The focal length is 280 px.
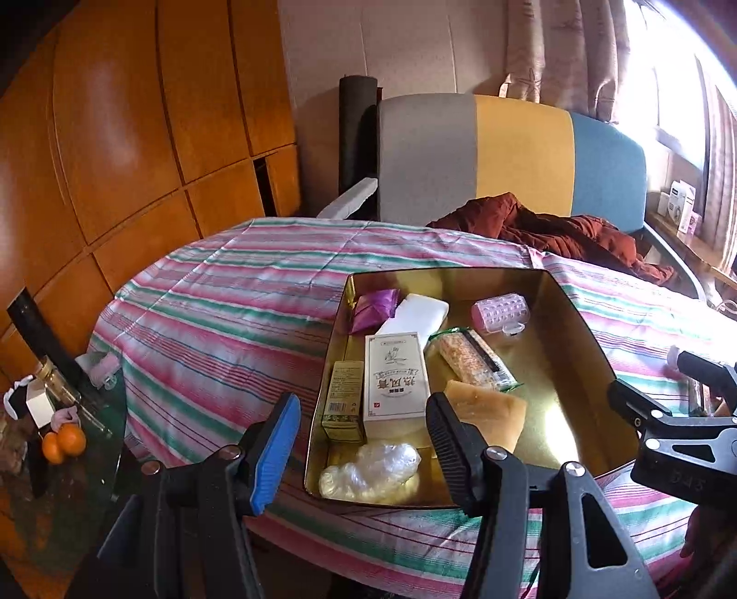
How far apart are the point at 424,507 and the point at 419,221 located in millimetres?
1045

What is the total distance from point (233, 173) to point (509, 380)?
112.2 cm

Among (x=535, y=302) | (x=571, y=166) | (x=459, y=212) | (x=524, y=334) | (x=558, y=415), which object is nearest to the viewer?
(x=558, y=415)

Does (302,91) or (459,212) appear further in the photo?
(302,91)

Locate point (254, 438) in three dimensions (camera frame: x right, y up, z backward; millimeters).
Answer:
(-37, -39, -85)

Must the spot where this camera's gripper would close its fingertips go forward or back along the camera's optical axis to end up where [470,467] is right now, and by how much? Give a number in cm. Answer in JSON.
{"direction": "back", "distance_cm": 6.0}

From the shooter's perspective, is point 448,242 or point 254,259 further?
point 254,259

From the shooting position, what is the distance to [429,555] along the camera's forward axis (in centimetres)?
15.6

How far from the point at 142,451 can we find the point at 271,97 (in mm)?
1403

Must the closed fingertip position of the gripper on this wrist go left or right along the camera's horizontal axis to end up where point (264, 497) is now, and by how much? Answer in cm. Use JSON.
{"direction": "left", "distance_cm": 2.9}

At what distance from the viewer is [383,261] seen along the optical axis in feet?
1.564

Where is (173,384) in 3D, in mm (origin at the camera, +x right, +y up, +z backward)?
(-252, -83, -312)

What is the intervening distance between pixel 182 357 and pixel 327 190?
123.8cm

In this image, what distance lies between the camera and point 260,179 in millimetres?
1072

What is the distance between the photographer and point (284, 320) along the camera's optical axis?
389 millimetres

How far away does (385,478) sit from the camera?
0.175 meters

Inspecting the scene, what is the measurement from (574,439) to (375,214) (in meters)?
1.067

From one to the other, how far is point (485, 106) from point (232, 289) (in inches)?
40.15

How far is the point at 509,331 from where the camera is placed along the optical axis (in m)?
0.292

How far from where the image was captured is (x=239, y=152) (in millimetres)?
905

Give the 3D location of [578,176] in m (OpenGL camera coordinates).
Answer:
(0.782, 0.526, -0.697)

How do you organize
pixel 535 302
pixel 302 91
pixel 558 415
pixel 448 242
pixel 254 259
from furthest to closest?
pixel 302 91 > pixel 254 259 > pixel 448 242 > pixel 535 302 > pixel 558 415

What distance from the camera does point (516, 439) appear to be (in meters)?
0.181

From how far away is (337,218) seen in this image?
2.450ft

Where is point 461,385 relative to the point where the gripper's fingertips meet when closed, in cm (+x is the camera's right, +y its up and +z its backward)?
(7.7, -1.4, -7.4)

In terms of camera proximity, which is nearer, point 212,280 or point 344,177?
point 212,280

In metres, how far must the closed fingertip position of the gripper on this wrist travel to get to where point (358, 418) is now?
0.101
